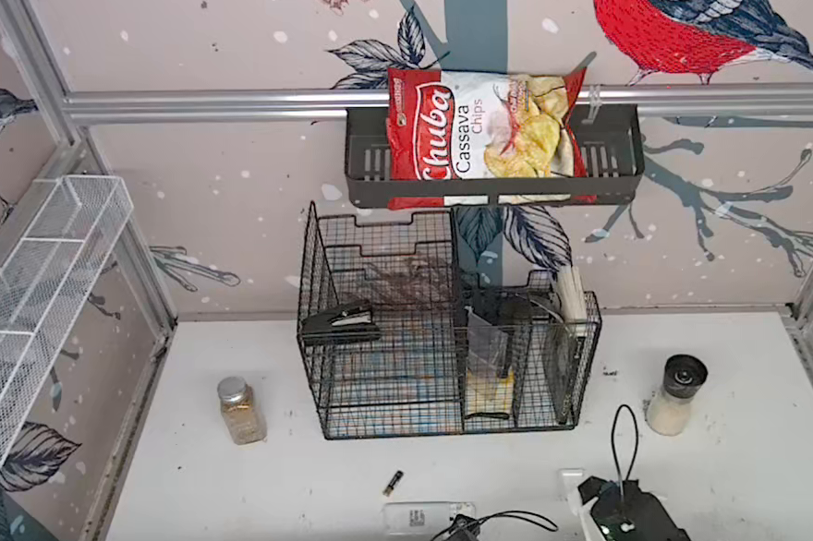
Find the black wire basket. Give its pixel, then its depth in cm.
(382, 331), 89.5 cm
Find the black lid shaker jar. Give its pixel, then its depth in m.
(671, 411), 1.037 m
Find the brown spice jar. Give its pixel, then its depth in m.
(238, 402), 0.992 m
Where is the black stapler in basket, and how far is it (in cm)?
(337, 326), 91.1 cm
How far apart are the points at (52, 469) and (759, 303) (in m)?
1.226
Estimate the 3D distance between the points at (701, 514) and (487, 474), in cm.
31.7
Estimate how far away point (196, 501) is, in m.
0.997
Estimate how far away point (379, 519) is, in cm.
96.7
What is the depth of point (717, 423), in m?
1.078
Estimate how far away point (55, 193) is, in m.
0.897
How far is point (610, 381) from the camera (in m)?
1.137
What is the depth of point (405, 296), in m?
1.252
